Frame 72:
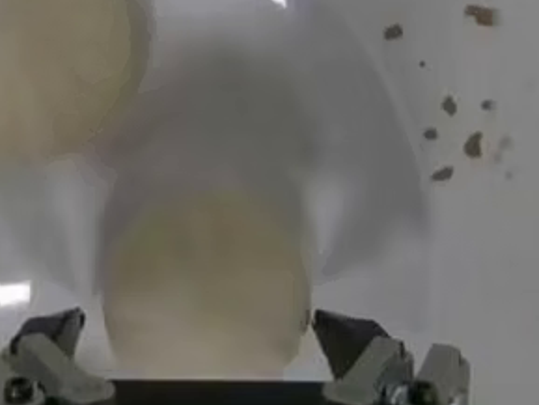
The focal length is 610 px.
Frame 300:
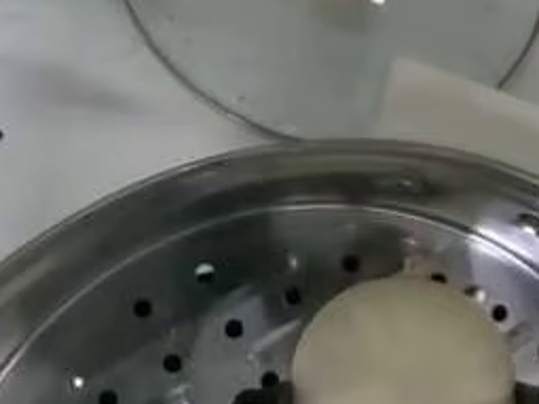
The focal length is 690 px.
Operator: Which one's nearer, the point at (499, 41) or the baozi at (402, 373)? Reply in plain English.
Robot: Between the point at (499, 41) and the baozi at (402, 373), the lens is nearest to the baozi at (402, 373).
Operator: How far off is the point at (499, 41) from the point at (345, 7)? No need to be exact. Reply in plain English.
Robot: The straight-line distance between the point at (345, 7) and the point at (499, 41) is 100 mm.
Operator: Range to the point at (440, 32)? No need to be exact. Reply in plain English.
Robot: The point at (440, 32) appears at a camera distance of 428 mm.
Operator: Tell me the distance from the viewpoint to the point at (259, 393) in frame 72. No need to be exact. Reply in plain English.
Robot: The camera is separated from the point at (259, 393) in frame 72 by 160 mm.
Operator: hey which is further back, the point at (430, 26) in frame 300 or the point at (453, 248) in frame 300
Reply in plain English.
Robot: In terms of distance to the camera, between the point at (430, 26) in frame 300 and the point at (453, 248) in frame 300 the larger belongs to the point at (430, 26) in frame 300.
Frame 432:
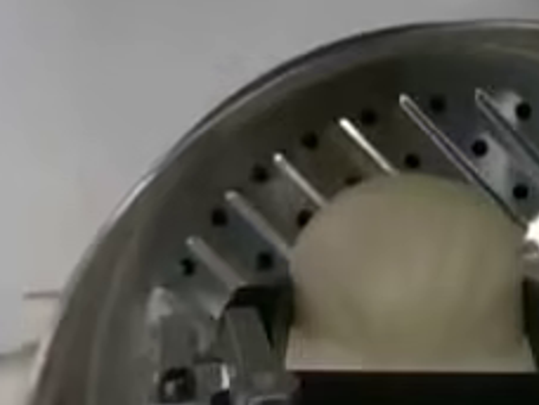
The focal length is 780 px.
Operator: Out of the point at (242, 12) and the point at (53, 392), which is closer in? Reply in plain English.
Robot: Comparing the point at (242, 12) with the point at (53, 392), the nearer to the camera is the point at (53, 392).
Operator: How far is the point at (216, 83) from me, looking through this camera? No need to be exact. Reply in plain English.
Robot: From where the picture was taken, the point at (216, 83) is about 440 mm away.
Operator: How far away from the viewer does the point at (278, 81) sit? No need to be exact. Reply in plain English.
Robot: In this image, the depth of the point at (278, 81) is roughly 230 mm.
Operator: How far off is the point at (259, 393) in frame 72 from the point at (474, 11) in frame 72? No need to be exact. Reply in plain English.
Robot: As the crow flies, the point at (474, 11) in frame 72 to the point at (259, 393) in frame 72 is 190 mm.
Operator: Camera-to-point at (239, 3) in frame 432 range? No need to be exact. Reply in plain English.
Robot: The point at (239, 3) in frame 432 has a depth from the camera of 432 mm.
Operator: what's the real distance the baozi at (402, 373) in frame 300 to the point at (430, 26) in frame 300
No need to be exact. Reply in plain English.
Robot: Taking depth into account, the baozi at (402, 373) in frame 300 and the point at (430, 26) in frame 300 are 280 mm apart.
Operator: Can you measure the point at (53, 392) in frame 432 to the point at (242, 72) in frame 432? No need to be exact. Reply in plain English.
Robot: The estimated distance from the point at (242, 72) in frame 432 to the point at (53, 392) in frame 432 is 227 mm.
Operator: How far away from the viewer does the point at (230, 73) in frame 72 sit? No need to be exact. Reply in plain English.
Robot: From where the picture was taken, the point at (230, 73) in frame 72 is about 236 mm away.
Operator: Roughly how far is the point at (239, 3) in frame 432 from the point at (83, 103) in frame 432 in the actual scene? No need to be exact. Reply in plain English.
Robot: Measured in 3D, the distance from the point at (239, 3) in frame 432 to the point at (83, 103) in frame 432 is 102 mm.
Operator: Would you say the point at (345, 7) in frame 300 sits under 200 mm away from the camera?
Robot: No
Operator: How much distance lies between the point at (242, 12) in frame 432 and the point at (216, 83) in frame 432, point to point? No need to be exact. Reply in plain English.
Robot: The distance of the point at (242, 12) in frame 432 from the point at (216, 83) in frame 432 is about 43 mm.
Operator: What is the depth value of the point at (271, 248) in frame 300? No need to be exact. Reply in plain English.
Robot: From the lens, the point at (271, 248) in frame 300 is about 257 mm away.
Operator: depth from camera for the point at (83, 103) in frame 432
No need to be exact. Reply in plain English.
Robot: The point at (83, 103) in frame 432 appears at a camera distance of 443 mm.
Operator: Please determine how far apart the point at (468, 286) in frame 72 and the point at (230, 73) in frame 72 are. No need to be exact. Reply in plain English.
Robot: Taking depth into account, the point at (468, 286) in frame 72 and the point at (230, 73) in frame 72 are 136 mm apart.
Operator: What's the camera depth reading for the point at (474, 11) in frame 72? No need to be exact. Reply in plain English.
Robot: Measured from the camera, the point at (474, 11) in frame 72 is 269 mm away.
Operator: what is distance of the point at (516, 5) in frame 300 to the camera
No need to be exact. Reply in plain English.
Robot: From the look of it, the point at (516, 5) in frame 300 is 432 mm from the camera.
